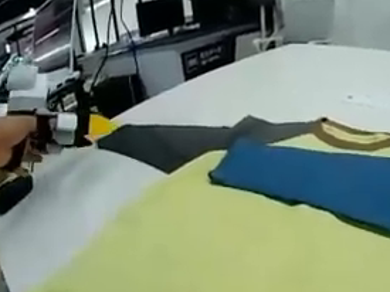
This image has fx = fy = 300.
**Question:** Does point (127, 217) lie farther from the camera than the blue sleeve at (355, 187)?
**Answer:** Yep

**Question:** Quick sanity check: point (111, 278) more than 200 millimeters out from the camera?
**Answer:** Yep

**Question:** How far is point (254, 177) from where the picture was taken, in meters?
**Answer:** About 0.319 meters

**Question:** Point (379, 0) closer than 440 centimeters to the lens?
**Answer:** Yep

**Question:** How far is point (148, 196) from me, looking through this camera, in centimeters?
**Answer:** About 34.5 centimeters

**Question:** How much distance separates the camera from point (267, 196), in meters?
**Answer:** About 0.291 meters

